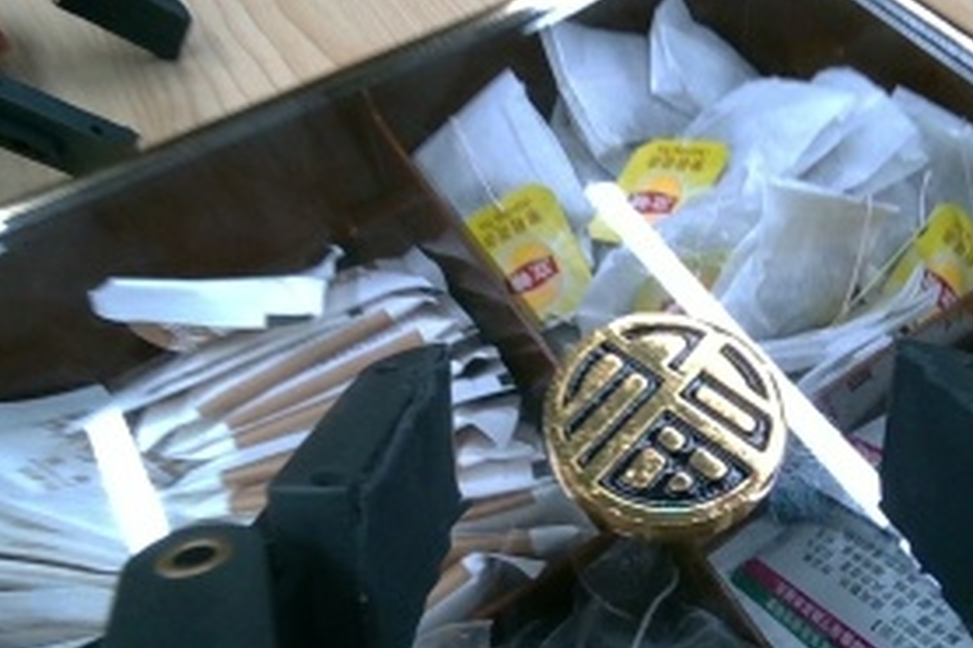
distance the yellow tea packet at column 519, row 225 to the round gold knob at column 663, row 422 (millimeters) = 101
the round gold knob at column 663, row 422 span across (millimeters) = 29
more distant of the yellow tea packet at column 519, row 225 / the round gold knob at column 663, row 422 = yellow tea packet
